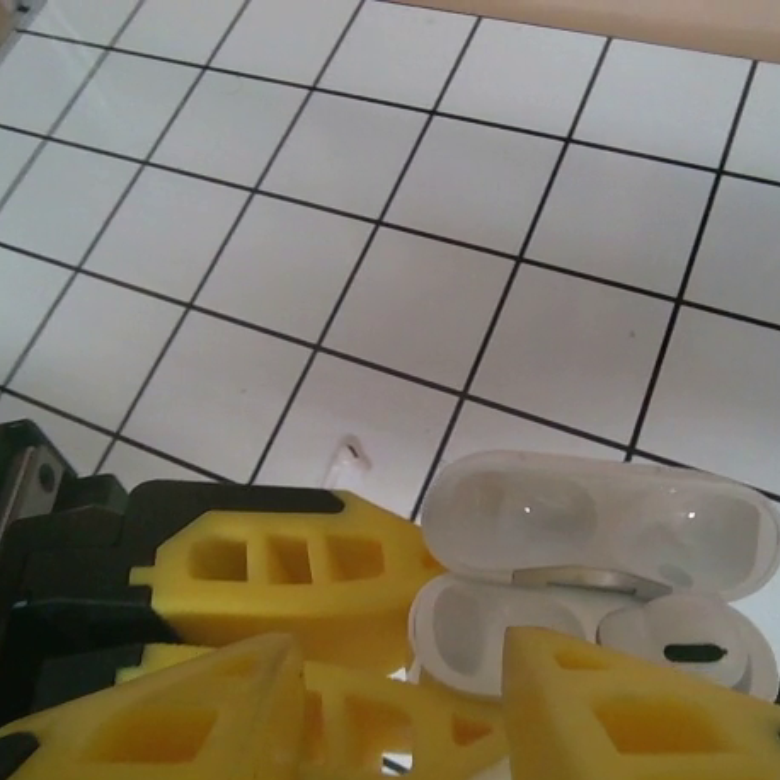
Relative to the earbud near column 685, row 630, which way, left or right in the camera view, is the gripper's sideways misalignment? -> Left.
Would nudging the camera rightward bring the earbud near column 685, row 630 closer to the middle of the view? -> Yes.
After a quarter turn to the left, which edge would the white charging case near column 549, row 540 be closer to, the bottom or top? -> Top.
